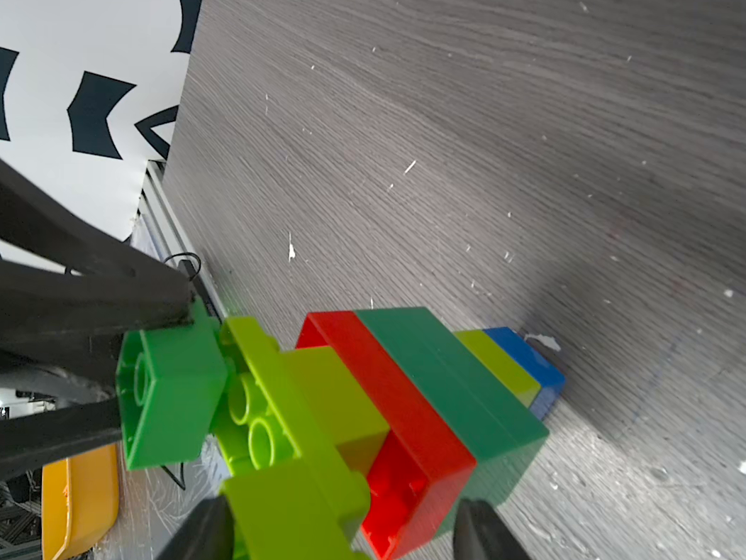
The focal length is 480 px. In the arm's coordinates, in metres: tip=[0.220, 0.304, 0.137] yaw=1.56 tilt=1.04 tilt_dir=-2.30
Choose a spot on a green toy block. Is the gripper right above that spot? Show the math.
Green toy block: pixel (172, 365)
Spot straight below the gripper: (356, 522)
Offset right in the image ~ -0.043 m
Offset up in the image ~ 0.027 m
Image right, in the arm's axes = (cos(yaw), sin(yaw)) = (cos(1.56), sin(1.56)) = (0.011, 1.000)
Image up, in the arm's axes = (-sin(yaw), cos(yaw)) = (-1.000, 0.011)
Move = offset right * image right + offset up * image up = -0.043 * (0.011, 1.000) + 0.027 * (-1.000, 0.011) = (-0.027, -0.043) m
Target = tip + move = (0.220, 0.304) + (-0.027, -0.043) = (0.193, 0.261) m
Length of the move = sqrt((-0.027)**2 + (-0.043)**2) = 0.051 m
Lined up (within 0.02 m)? 0.051 >= 0.02, so no
